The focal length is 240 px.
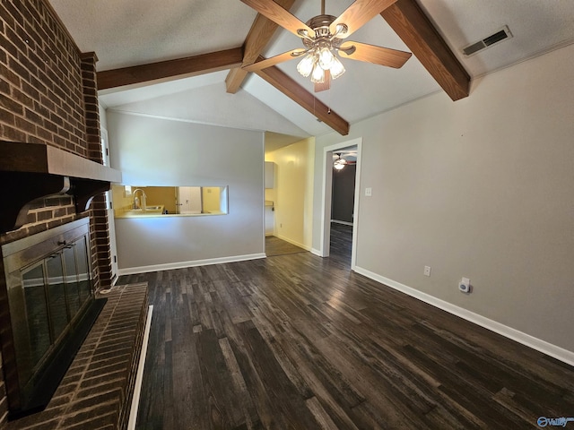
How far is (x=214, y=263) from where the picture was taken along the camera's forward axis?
4.21 metres

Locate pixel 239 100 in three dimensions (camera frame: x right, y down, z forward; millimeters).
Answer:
(-820, -1954, 4027)

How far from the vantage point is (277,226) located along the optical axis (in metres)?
6.60

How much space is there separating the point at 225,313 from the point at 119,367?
4.19ft

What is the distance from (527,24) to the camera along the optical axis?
5.82ft

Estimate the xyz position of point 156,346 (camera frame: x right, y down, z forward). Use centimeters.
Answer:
(-111, 112, 200)

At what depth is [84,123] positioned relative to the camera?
2070mm

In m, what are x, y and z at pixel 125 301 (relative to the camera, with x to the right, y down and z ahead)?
(-1.42, 0.76, 2.07)

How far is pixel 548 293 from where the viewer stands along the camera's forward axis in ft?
6.46

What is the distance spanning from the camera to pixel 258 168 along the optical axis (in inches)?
173

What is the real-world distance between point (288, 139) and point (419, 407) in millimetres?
4711

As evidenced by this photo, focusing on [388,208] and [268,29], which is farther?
[388,208]

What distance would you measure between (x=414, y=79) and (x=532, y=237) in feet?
6.35

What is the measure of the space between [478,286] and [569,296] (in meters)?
0.62

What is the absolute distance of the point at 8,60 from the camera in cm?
108

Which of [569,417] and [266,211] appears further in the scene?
[266,211]

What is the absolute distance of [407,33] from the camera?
6.56ft

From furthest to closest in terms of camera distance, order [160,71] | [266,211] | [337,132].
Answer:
1. [266,211]
2. [337,132]
3. [160,71]

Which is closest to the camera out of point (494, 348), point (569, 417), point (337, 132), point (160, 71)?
point (569, 417)

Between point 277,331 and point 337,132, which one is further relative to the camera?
point 337,132

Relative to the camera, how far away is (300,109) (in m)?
3.99

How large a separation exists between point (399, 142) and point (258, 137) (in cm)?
241

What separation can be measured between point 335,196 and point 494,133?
711cm
